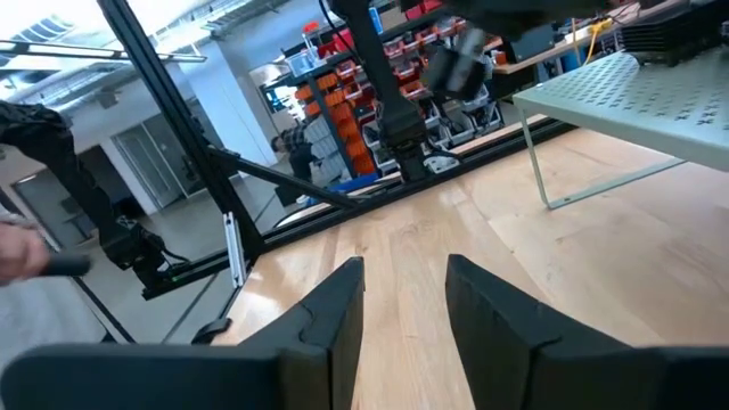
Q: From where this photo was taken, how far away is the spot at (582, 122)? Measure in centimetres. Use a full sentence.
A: The spot at (582, 122) sits 28.2 centimetres from the camera.
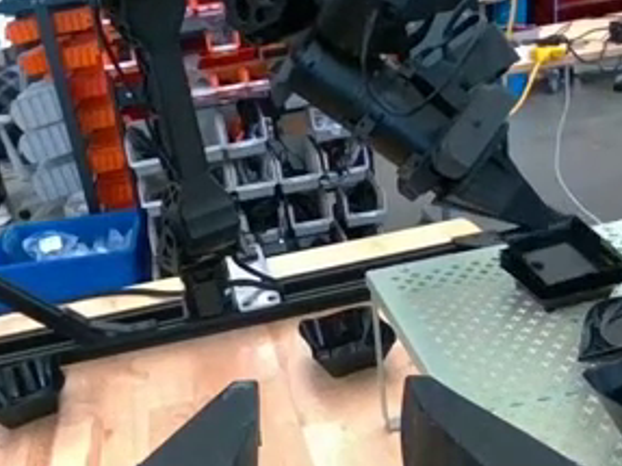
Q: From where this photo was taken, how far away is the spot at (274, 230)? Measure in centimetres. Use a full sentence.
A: The spot at (274, 230) sits 243.3 centimetres from the camera.
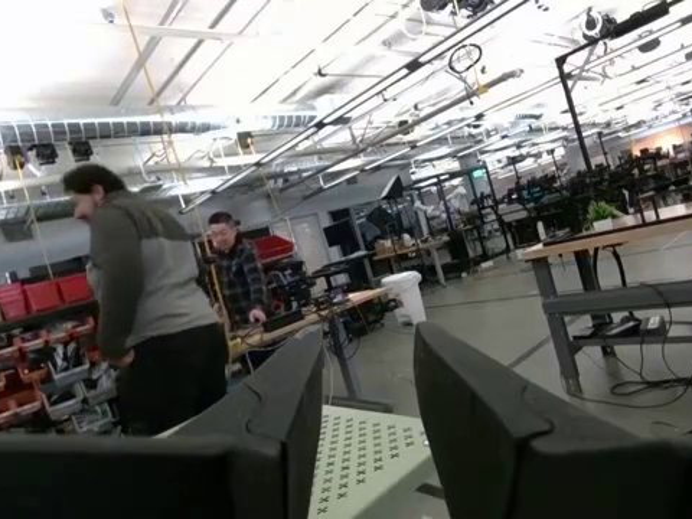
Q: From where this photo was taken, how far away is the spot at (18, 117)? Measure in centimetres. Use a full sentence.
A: The spot at (18, 117) sits 331.0 centimetres from the camera.
